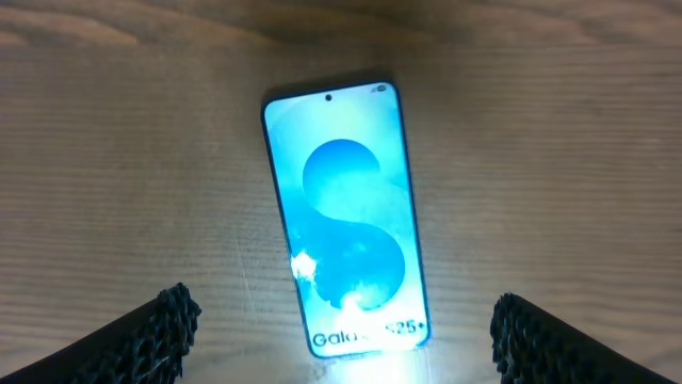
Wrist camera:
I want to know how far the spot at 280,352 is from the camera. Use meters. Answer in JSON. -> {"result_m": 0.216}
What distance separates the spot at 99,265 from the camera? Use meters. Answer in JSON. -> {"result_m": 0.204}
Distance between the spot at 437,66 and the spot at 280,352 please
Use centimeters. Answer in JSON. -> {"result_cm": 19.3}
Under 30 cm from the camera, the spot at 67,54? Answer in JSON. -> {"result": true}
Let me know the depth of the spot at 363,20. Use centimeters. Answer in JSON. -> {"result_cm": 18.2}
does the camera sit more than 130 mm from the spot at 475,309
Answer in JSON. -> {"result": true}
